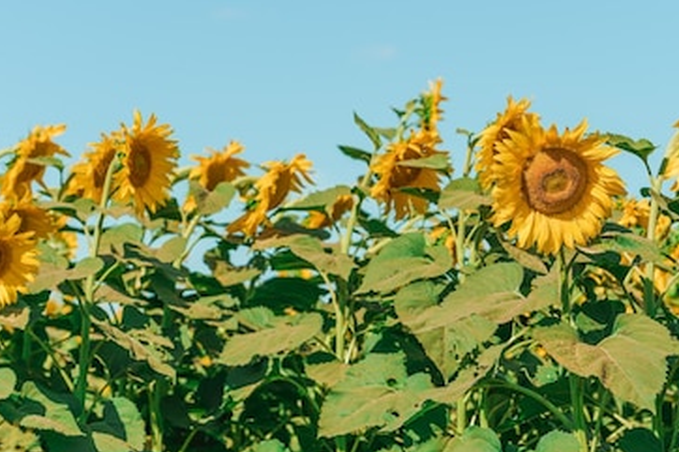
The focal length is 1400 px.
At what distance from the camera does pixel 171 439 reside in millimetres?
4715

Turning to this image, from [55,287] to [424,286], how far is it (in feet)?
3.39

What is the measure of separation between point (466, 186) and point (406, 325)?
1.30 feet

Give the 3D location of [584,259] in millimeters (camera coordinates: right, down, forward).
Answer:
(595, 82, 3392)

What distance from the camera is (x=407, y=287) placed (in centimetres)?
367

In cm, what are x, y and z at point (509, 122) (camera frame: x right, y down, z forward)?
(43, -26, 355)

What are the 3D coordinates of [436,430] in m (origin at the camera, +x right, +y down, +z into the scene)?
(0.26, 0.54, 3.71)

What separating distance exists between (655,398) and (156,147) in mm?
1810

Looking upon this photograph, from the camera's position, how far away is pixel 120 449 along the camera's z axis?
3678mm

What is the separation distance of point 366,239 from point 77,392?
0.98 meters

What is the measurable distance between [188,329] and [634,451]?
1.71m

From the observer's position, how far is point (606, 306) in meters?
3.61

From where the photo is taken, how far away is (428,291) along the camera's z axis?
3663 millimetres

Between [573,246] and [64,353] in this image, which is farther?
[64,353]

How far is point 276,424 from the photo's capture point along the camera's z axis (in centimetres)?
449

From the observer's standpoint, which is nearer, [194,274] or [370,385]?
[370,385]

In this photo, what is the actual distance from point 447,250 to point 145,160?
1.10m

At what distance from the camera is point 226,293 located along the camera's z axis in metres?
4.69

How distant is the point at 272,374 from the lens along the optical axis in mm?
4044

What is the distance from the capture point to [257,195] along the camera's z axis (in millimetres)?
4680

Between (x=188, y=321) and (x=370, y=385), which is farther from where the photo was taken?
(x=188, y=321)
